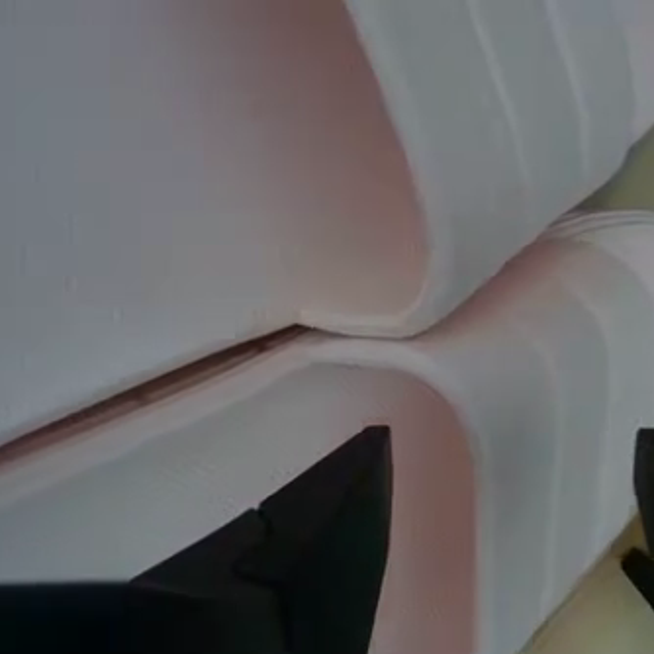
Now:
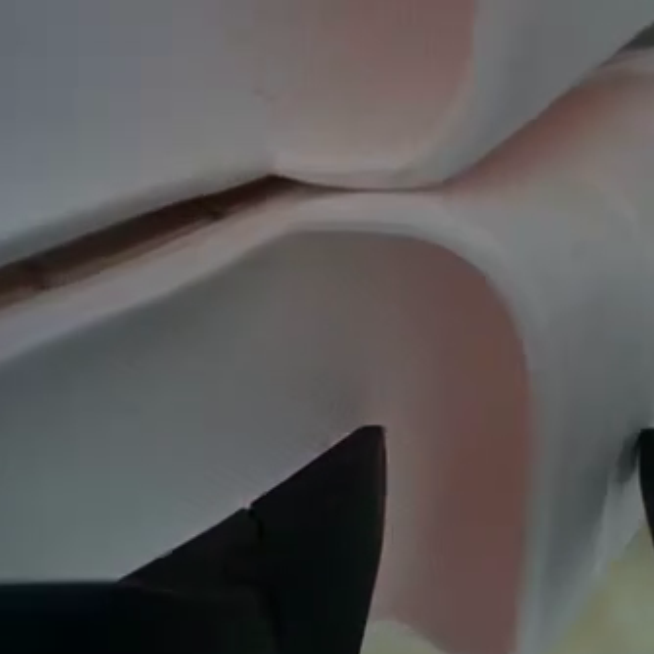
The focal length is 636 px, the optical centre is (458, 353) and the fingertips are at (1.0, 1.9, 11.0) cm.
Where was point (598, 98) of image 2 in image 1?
[530, 262]
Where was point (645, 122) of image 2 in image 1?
[566, 279]
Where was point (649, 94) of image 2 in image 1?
[569, 256]
